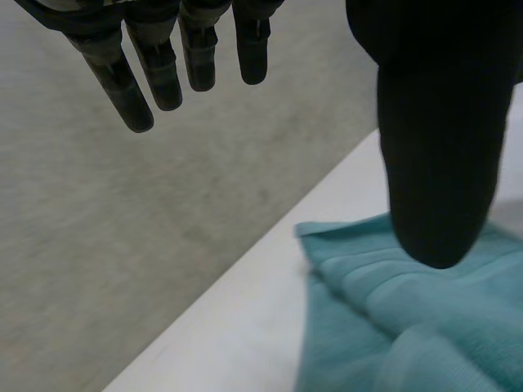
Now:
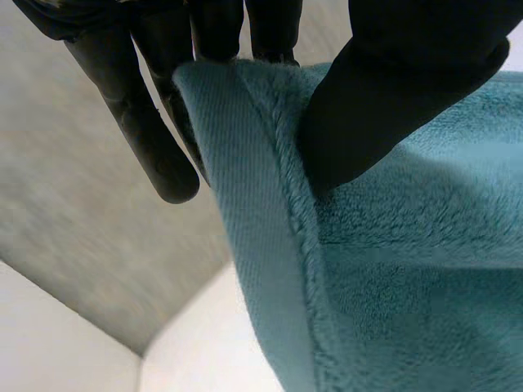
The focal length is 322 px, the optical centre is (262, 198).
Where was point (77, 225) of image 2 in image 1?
out of view
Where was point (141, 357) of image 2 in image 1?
out of view
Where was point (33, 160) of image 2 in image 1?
out of view
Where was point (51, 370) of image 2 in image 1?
out of view
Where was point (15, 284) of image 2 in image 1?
out of view
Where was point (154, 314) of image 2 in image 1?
out of view
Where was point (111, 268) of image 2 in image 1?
out of view
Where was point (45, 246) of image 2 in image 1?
out of view
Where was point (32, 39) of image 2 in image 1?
out of view
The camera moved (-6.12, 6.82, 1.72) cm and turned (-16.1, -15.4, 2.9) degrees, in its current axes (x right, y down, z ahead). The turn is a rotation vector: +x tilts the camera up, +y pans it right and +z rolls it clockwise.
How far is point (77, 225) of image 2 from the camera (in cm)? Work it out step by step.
Same point in image 1: out of view, so can't triangulate
Estimated depth ≈ 57.2 cm
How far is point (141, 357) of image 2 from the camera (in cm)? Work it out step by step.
Same point in image 1: out of view, so can't triangulate
Estimated depth ≈ 62.5 cm
